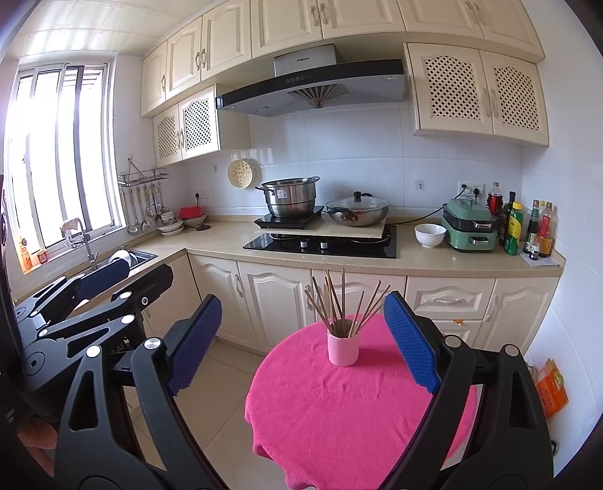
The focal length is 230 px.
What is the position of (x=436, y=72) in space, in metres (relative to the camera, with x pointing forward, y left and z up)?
(0.730, -0.599, 0.716)

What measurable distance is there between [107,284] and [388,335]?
68.6 centimetres

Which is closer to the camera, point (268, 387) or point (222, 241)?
point (268, 387)

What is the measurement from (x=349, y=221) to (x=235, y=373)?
1188 millimetres

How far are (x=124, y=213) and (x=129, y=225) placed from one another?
9.7cm

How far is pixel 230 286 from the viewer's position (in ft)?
4.063

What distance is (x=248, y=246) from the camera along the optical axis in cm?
119.0

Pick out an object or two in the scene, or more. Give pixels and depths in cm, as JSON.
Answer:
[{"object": "hob", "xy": [320, 245], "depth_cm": 111.6}, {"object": "white bowl", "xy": [430, 235], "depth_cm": 90.2}, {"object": "lidded wok", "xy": [358, 211], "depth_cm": 100.0}, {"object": "steel pot", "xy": [290, 198], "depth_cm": 115.1}, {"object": "green cooker", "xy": [471, 226], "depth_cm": 78.9}, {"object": "pink cloth", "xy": [339, 407], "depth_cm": 40.4}]

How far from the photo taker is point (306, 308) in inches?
42.63

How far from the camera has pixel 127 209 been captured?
4.431ft

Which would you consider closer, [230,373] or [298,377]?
[298,377]

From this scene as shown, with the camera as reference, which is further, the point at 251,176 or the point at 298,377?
the point at 251,176

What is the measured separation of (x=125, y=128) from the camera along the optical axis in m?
1.235

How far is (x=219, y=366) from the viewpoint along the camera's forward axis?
4.292 feet

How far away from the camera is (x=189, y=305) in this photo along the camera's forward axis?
51.49 inches

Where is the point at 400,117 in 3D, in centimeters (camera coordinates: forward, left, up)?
(113.3, -55.9, 65.6)

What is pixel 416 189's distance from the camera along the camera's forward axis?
1.233 metres

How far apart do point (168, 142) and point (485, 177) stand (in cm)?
216.0
